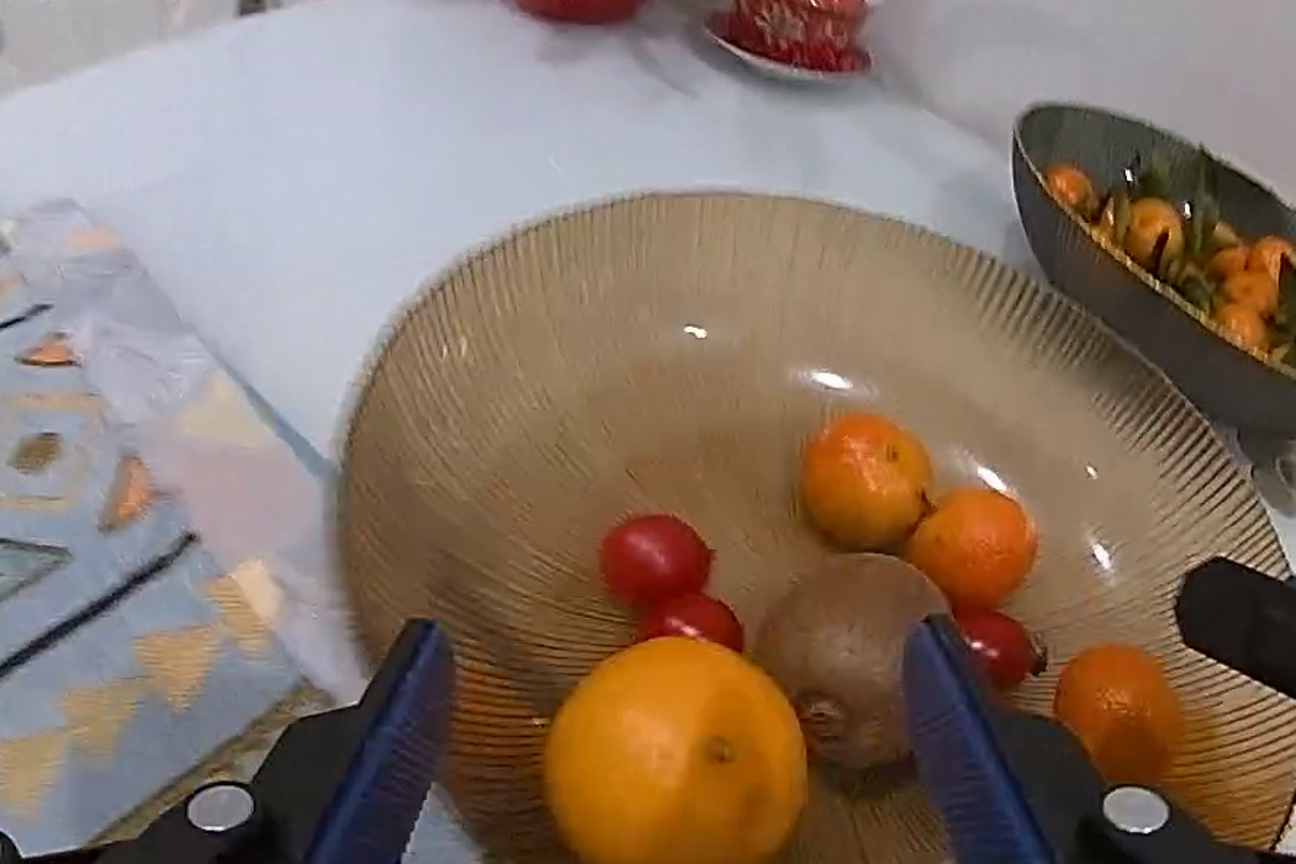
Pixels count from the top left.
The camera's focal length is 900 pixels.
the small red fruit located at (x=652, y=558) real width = 1.2 inches
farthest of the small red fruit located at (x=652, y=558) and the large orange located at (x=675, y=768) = the small red fruit
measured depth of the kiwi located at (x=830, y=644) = 8.5 inches
